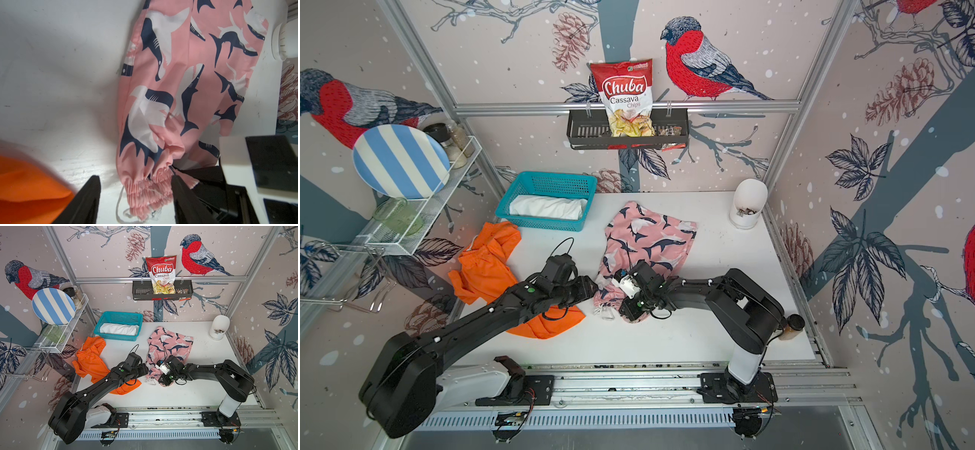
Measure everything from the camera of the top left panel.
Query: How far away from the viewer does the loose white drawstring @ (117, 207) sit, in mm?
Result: approx. 166 mm
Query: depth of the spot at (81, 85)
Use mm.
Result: approx. 131 mm
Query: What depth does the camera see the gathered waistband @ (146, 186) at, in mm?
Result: approx. 144 mm
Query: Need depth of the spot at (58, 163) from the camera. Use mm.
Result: approx. 124 mm
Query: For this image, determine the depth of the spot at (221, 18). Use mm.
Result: approx. 251 mm
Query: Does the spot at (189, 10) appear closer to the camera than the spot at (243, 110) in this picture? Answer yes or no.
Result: yes
